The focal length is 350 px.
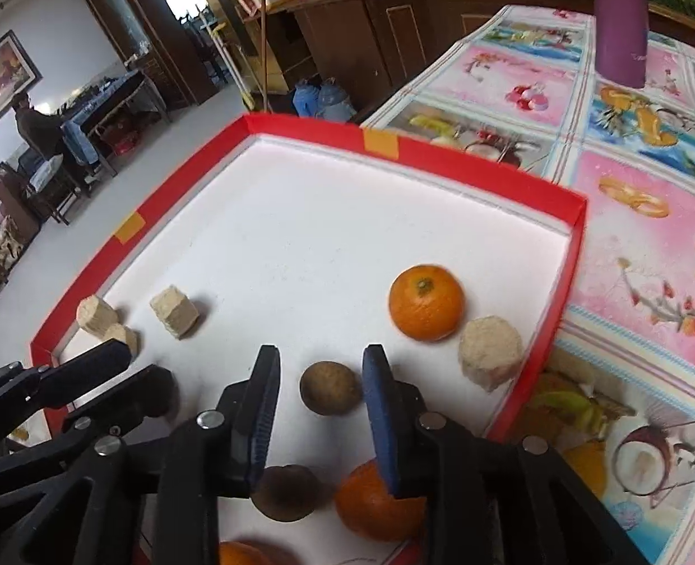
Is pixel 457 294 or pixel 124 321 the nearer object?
pixel 457 294

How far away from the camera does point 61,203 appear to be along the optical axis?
2.646 metres

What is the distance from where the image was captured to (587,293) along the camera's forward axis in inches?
5.50

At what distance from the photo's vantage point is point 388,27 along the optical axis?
1.088 meters

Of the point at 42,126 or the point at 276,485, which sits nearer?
the point at 276,485

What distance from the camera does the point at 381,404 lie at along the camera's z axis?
3.51 inches

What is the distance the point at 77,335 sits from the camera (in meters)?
0.202

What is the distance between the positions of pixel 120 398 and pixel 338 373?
89 millimetres

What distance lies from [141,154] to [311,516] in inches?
139.87

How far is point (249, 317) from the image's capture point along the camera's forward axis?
0.172 meters

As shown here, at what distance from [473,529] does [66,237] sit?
3405 millimetres

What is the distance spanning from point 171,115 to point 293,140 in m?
3.977

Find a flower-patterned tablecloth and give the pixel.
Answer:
(659, 214)

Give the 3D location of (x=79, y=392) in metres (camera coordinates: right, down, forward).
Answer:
(-0.127, 0.055, 0.123)

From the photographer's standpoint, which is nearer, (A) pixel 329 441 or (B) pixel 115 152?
(A) pixel 329 441

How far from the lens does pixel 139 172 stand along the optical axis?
245.7 centimetres

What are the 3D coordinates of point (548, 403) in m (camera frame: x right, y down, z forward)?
(0.084, 0.050, 0.119)

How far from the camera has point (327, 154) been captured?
23.4 centimetres

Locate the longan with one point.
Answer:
[330,386]
